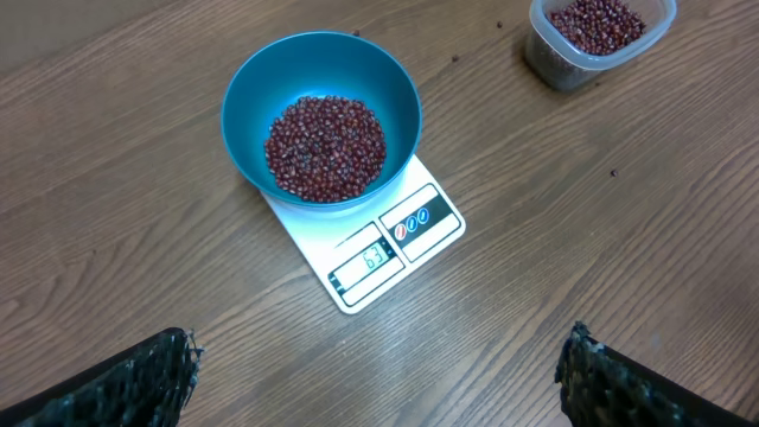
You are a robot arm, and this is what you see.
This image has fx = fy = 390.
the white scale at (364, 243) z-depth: 0.37 meters
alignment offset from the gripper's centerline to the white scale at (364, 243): left: 0.02 meters, down: 0.12 meters
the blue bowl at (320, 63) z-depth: 0.37 meters
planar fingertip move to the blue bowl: left: 0.06 meters, up: 0.04 meters
